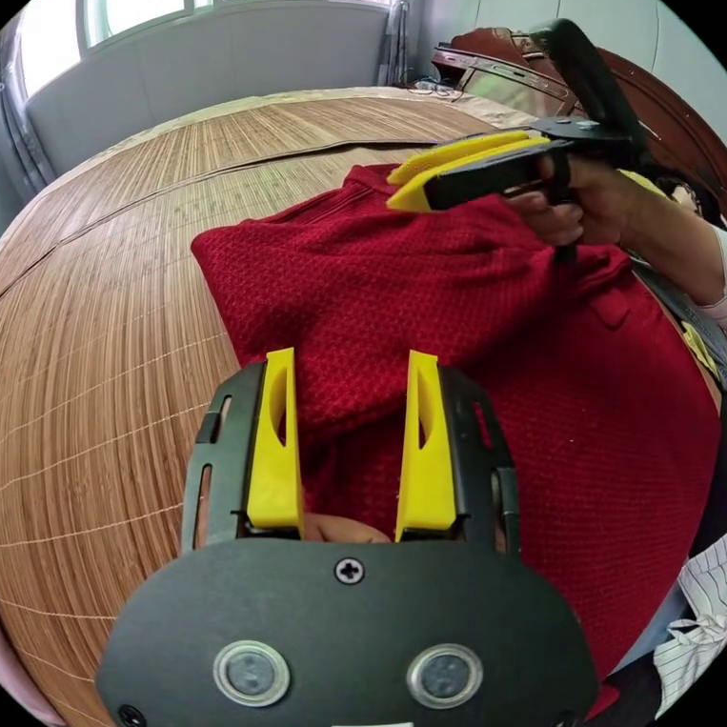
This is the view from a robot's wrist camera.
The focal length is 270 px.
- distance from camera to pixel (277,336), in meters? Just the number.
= 0.185
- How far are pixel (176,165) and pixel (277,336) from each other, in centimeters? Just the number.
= 59.4
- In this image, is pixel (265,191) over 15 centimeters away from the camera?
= yes
